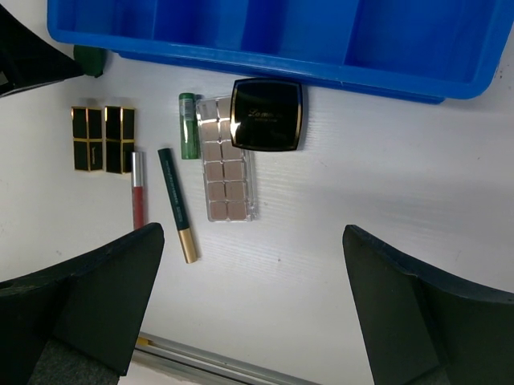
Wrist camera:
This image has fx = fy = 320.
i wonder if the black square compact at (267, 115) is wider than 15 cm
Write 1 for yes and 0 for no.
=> 0
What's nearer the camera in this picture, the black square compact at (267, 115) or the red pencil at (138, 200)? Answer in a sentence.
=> Between the red pencil at (138, 200) and the black square compact at (267, 115), the nearer to the camera turns out to be the black square compact.
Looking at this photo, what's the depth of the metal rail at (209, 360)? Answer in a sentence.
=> The camera sees the metal rail at (209, 360) at a depth of 38.6 cm.
